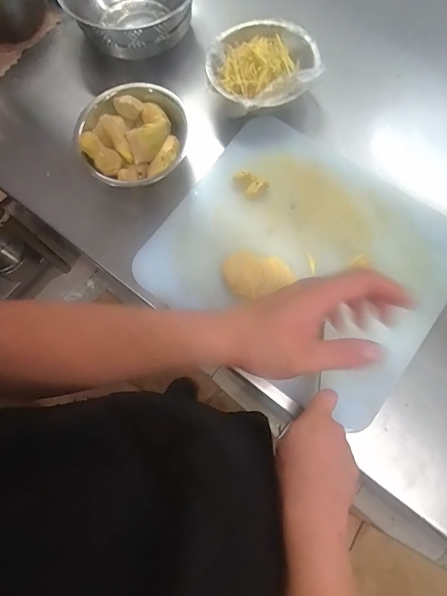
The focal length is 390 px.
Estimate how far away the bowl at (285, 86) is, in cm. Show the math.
Endpoints: (209, 83), (316, 44)
Physical size ≈ 17.9 cm
Size in the image = √((316 − 209)² + (83 − 44)²) = 114 px
Depth = focal length × physical size / size in the image = 390 × 17.9 / 114 = 61.2 cm
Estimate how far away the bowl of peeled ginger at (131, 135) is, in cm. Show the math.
Endpoints: (75, 135), (187, 135)
Physical size ≈ 17.2 cm
Size in the image = 187 − 75 = 112 px
Depth = focal length × physical size / size in the image = 390 × 17.2 / 112 = 59.9 cm
